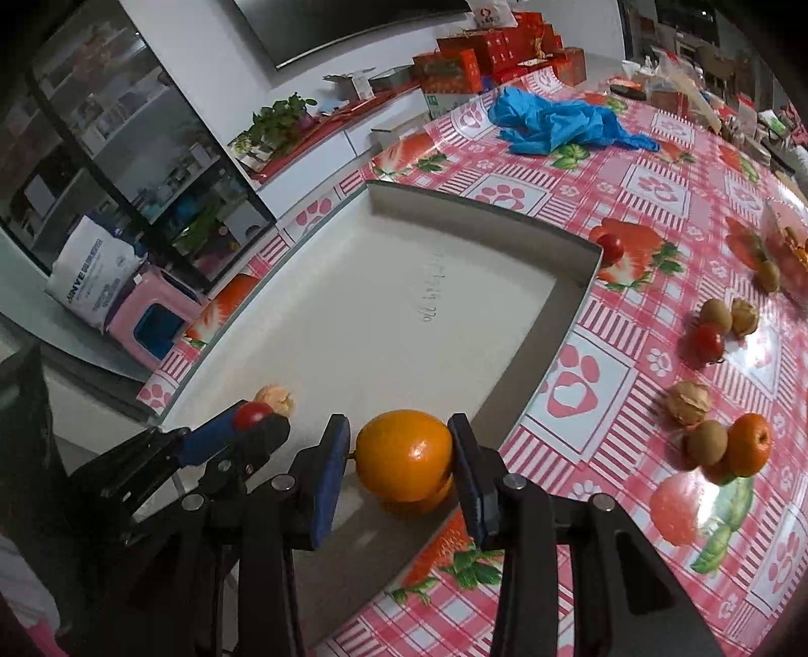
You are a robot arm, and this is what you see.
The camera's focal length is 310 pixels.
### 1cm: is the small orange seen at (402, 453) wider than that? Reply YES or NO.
YES

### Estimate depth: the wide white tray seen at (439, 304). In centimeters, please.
20.7cm from the camera.

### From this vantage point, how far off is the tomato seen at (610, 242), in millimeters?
The tomato seen at (610, 242) sits about 172mm away.

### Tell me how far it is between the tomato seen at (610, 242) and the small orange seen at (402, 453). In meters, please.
Best guess: 0.199m.

